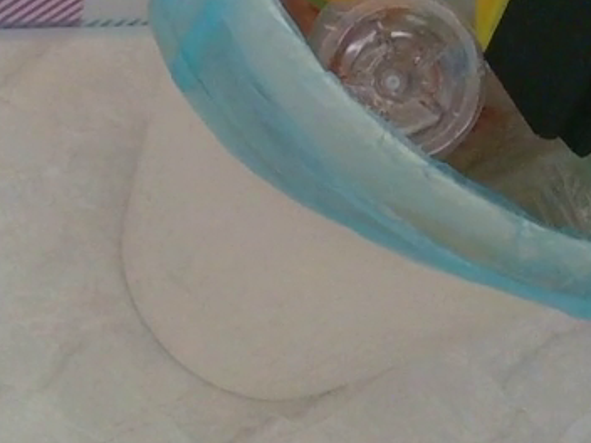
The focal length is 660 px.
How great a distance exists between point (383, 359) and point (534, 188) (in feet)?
0.40

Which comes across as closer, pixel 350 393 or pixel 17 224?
pixel 17 224

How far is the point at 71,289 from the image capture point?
440 millimetres

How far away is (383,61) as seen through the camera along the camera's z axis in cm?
21.2

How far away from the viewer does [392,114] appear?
0.697ft

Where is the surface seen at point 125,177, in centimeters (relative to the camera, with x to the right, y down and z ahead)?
(-12.9, -3.4, 49.4)

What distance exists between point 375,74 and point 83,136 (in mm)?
339

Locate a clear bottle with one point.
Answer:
(400, 79)

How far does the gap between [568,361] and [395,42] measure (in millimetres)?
461

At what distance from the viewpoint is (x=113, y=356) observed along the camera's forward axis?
433 mm

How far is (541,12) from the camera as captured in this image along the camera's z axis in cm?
19.7

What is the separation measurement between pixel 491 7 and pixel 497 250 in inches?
3.10

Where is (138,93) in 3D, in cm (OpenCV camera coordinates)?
(-12.9, -10.6, 53.2)

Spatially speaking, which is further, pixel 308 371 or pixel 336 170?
pixel 308 371

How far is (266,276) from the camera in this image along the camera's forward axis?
29.1 centimetres

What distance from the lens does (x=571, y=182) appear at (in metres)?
0.29

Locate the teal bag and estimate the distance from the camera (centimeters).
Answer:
[242, 98], 21.3 centimeters

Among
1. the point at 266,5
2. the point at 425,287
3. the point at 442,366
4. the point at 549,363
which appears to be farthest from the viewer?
the point at 549,363

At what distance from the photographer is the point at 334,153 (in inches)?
7.98
